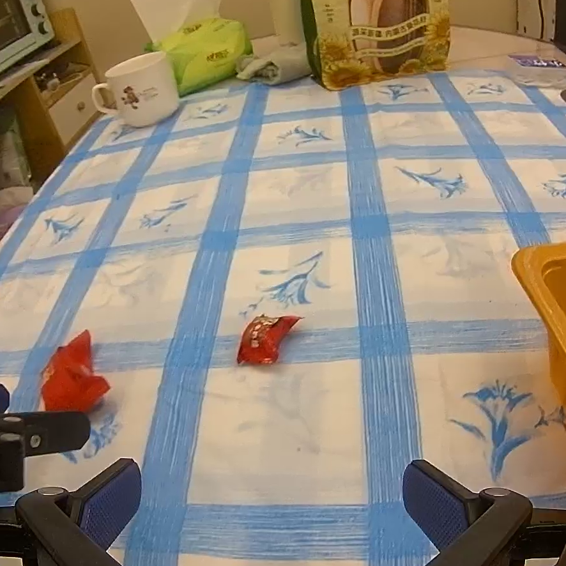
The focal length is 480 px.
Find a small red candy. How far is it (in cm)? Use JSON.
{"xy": [264, 338], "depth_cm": 26.9}
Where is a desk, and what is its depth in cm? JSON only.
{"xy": [402, 217], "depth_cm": 34.0}
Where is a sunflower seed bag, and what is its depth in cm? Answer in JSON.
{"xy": [373, 0], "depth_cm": 43.9}
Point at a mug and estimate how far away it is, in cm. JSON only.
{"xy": [140, 91], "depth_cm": 50.9}
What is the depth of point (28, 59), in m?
1.005
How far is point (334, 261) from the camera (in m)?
0.322
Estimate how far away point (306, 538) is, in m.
0.208
